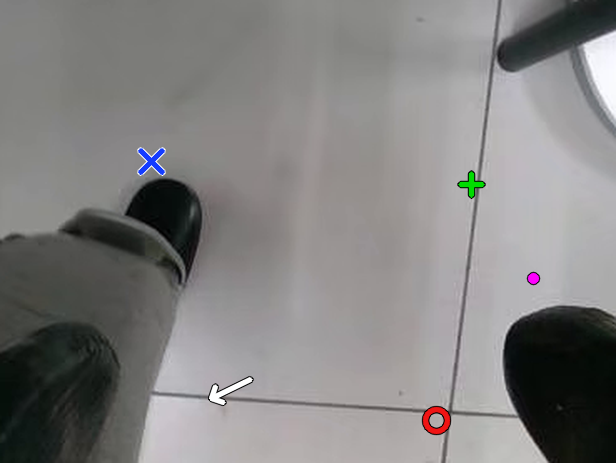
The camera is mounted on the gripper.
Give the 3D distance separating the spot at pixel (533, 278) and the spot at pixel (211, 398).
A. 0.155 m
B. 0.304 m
B

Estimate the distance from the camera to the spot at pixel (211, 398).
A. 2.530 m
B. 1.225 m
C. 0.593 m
C

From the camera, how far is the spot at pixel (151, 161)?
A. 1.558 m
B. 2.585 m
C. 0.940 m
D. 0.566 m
D

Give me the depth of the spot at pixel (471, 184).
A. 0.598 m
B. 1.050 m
A

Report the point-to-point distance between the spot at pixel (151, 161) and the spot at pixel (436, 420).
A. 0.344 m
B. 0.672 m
A

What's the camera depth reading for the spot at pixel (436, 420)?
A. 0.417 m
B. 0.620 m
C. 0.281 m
B

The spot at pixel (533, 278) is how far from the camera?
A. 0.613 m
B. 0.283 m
A

